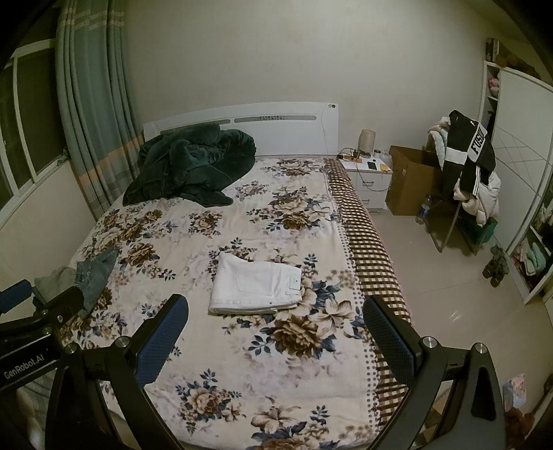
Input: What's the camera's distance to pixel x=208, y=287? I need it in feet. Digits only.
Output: 2.5
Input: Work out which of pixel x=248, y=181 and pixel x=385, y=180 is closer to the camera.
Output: pixel x=248, y=181
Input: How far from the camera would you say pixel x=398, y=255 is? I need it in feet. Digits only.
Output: 4.8
